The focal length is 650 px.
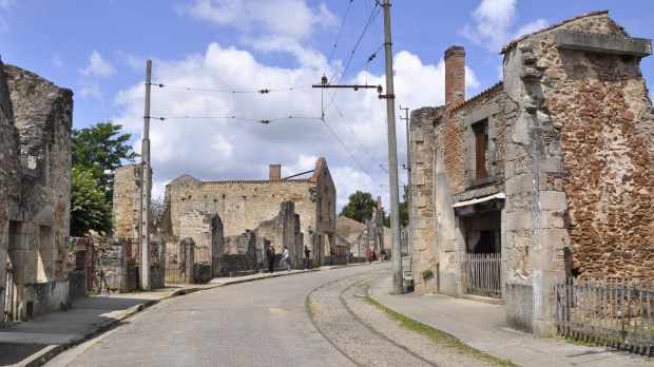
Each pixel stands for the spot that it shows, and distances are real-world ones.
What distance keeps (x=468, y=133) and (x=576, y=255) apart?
6410 mm

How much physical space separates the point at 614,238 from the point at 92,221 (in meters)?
21.1

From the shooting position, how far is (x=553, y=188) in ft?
37.7

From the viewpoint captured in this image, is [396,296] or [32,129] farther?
[396,296]

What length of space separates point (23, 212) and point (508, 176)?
31.1ft

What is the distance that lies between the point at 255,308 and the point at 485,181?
21.6 feet

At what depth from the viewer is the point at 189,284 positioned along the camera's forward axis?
1022 inches

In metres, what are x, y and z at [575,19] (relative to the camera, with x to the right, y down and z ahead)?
(4.67, -3.09, 12.28)

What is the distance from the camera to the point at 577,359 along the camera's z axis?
8.95 meters

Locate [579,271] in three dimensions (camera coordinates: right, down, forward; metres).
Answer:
(4.47, 1.56, 11.56)

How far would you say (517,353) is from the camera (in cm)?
945

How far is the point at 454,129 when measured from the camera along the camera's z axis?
60.1ft

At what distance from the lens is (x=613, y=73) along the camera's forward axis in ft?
40.5

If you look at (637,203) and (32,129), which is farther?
(32,129)

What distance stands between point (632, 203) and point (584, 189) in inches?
41.3

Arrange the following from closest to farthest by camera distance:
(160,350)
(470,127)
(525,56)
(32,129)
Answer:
(160,350) < (525,56) < (32,129) < (470,127)

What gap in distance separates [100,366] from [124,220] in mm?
30387

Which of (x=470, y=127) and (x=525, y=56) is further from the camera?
(x=470, y=127)

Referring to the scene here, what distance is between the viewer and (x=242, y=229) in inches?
2068

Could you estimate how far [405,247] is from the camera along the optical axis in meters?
61.7

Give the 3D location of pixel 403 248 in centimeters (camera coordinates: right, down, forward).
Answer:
(715, 607, 6103)

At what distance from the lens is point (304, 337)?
36.2 feet

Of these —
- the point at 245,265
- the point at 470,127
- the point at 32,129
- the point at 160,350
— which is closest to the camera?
the point at 160,350
